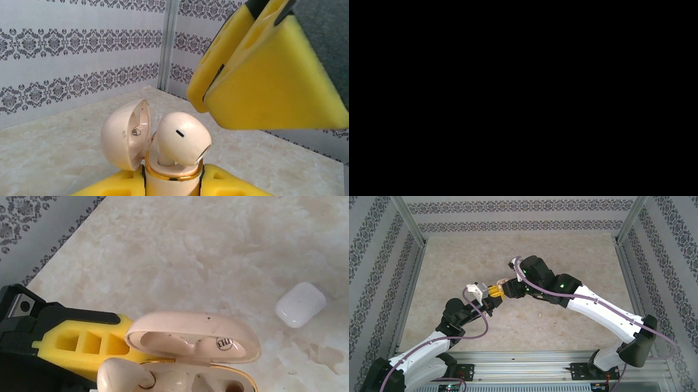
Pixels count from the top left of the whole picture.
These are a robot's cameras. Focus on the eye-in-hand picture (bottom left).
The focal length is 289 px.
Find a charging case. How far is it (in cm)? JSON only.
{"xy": [299, 305], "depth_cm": 36.0}
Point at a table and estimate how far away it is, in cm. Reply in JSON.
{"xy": [338, 202], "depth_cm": 42.0}
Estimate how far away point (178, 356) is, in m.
0.12
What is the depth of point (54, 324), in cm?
13.8
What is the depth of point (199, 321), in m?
0.10
